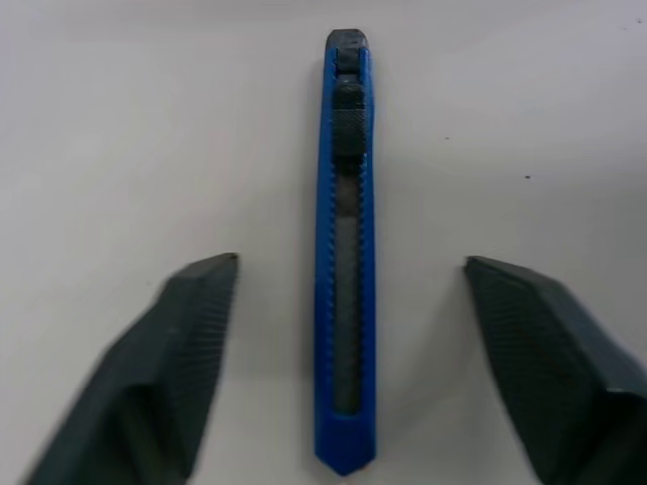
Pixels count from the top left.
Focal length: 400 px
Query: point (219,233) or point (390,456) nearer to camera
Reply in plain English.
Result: Point (390,456) is nearer.
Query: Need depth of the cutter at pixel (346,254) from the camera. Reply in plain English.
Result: It's 9.8 centimetres away.
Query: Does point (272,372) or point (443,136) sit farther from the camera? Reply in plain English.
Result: Point (443,136) lies farther out.
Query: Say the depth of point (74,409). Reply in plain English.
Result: Maybe 6.0 centimetres.
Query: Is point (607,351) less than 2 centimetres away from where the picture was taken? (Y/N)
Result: N
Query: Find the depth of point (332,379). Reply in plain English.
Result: I'd say 9.0 centimetres.
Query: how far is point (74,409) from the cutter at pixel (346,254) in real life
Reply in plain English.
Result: Roughly 6.2 centimetres.
